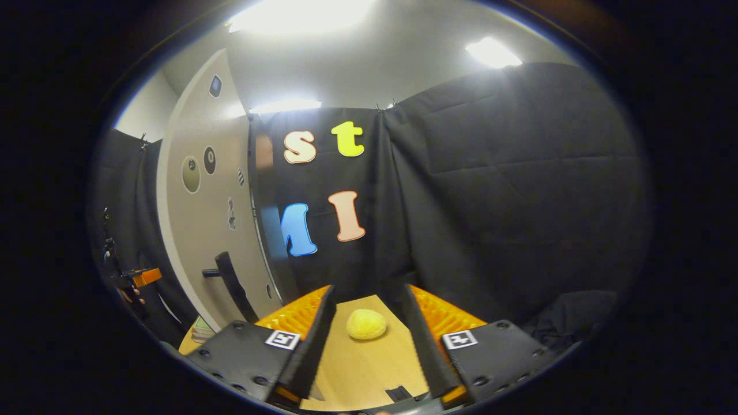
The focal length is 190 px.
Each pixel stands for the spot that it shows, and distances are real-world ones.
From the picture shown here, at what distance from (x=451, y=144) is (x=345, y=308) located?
3.469ft

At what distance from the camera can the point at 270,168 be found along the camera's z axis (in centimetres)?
59.6

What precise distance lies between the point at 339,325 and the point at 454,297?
57.6 cm

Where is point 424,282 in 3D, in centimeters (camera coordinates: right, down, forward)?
(28.4, 42.2, 87.7)

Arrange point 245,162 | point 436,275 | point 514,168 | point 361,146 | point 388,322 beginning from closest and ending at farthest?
point 245,162, point 514,168, point 388,322, point 436,275, point 361,146

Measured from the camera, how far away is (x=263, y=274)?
359 millimetres

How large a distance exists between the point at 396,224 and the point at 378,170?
376mm

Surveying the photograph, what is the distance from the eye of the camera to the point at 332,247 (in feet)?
3.120

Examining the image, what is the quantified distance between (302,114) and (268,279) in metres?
1.062

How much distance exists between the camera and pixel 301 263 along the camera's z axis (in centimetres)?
87.7

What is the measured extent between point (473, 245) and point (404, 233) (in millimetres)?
391

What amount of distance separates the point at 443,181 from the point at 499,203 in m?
0.285

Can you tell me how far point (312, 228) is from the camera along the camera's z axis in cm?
91.7

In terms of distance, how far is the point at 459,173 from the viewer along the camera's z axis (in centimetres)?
74.3

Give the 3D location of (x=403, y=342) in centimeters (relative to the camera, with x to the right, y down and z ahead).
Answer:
(12.4, 55.1, 52.1)

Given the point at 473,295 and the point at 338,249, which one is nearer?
the point at 473,295

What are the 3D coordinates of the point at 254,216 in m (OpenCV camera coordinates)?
(-0.283, 0.013, 0.388)

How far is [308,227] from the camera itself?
0.909 m

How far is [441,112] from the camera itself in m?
0.789

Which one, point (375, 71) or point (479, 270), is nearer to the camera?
point (479, 270)

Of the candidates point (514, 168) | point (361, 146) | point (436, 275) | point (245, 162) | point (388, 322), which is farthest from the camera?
point (361, 146)

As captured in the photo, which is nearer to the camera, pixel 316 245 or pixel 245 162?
pixel 245 162

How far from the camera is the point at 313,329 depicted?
0.073m
